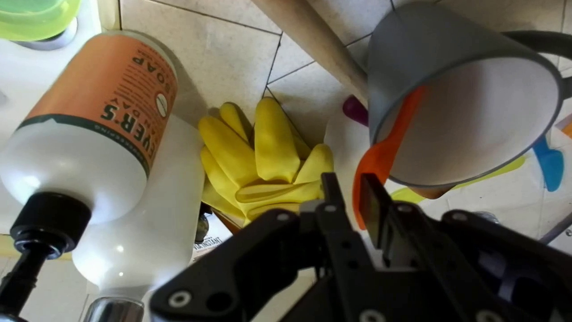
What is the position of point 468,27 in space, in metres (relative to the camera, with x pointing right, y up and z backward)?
(0.097, 0.073, -0.177)

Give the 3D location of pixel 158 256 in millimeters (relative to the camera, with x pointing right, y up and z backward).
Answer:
(-83, -60, -210)

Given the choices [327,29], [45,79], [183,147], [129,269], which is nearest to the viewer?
[129,269]

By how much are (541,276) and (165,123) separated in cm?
20.7

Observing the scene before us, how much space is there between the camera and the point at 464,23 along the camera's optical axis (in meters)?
0.18

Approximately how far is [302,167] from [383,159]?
3.83 inches

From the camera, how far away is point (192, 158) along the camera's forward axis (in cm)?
26.2

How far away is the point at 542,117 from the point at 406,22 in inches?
3.68

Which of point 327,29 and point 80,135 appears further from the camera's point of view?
point 327,29

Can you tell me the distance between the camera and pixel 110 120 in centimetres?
17.0

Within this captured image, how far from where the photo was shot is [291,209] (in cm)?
32.6

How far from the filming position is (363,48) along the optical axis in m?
0.24

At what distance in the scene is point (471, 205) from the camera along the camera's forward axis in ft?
1.34

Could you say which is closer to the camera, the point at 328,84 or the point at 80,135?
the point at 80,135

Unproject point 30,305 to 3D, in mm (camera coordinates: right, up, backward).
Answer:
(-327, -181, -415)

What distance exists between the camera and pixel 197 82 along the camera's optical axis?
0.26m

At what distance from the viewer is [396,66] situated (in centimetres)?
17.8

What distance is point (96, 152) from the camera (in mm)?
162

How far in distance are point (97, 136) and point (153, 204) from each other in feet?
0.23

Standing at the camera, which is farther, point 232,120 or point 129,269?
point 232,120

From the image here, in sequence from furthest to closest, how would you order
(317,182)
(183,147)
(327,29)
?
1. (317,182)
2. (183,147)
3. (327,29)

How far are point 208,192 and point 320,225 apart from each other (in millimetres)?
193

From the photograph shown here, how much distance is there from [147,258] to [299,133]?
163mm
